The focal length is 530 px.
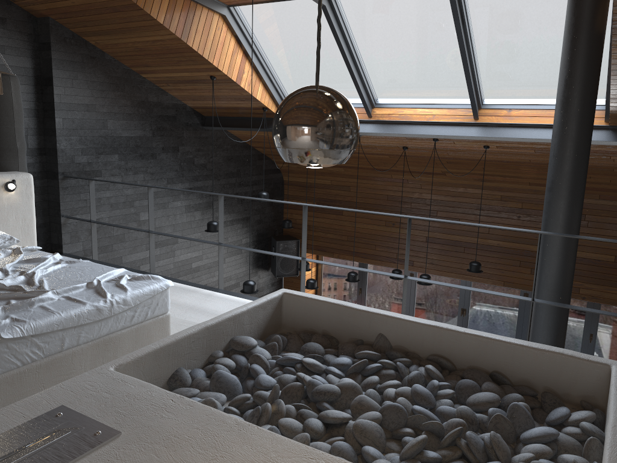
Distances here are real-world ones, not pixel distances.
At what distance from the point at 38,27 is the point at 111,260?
111 inches

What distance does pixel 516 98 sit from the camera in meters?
5.82

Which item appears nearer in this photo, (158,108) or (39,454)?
(39,454)

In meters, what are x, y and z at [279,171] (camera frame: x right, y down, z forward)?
(-0.54, -1.09, 9.89)

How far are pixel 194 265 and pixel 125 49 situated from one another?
336 cm

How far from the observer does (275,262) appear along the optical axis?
960 centimetres

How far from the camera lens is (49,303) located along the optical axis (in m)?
2.71

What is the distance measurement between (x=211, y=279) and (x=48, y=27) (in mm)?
4301

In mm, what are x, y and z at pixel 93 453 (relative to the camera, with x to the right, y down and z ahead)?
(-638, 663, 1587)

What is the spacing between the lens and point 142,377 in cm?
229

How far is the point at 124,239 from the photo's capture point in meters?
6.99

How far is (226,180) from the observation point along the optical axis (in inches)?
339

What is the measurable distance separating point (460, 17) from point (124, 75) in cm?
408

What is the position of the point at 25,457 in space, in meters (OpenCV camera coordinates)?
(-0.81, 0.65, 1.54)

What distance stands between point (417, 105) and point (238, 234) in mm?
3974

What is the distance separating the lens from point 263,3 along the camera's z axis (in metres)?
5.83

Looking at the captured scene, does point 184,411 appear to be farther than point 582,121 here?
No

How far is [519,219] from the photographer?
7994 mm

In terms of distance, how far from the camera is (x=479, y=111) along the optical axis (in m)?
6.02

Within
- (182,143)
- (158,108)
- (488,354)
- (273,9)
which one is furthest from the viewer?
(182,143)

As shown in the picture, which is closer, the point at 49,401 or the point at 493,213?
the point at 49,401

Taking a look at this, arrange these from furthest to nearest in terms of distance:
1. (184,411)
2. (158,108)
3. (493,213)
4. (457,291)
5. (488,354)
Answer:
(457,291) > (493,213) > (158,108) > (488,354) > (184,411)

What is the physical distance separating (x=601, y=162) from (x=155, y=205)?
18.7ft
